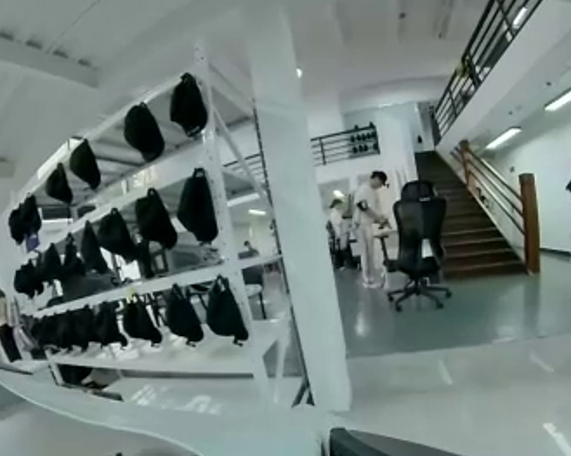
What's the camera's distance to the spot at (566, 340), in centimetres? 98 cm
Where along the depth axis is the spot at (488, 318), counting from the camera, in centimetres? 154 cm
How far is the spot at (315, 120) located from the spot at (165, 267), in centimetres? 557 cm
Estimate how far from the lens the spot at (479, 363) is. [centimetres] 118 cm
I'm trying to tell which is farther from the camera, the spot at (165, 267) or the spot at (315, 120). the spot at (315, 120)
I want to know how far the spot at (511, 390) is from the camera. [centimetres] 100 cm
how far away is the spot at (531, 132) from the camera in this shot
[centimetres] 346 cm
